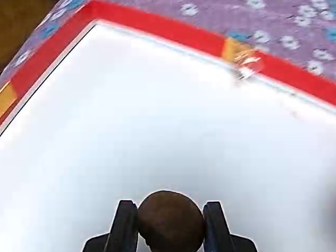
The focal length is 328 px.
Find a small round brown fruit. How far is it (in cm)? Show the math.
Position in the image: (172, 225)
Endpoints: (145, 242), (198, 207)
Size in the image = √((198 - 145)² + (242 - 207)²) = 64 px
Real size ≈ 2.3 cm
Distance from the camera = focal length · real size / size in the image = 328 · 2.3 / 64 = 11.8 cm
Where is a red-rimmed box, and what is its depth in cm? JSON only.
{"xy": [157, 28], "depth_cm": 27.0}
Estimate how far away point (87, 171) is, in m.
0.21
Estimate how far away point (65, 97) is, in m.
0.24
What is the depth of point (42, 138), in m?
0.22
